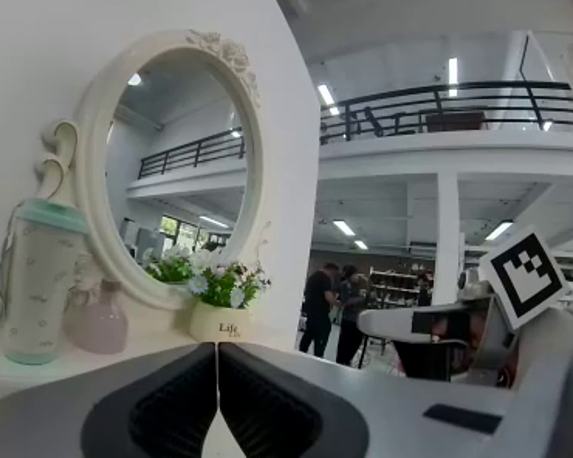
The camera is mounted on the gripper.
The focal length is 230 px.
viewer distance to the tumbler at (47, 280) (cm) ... 15.4
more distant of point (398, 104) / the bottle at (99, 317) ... point (398, 104)
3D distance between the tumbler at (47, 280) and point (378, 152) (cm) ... 298.8
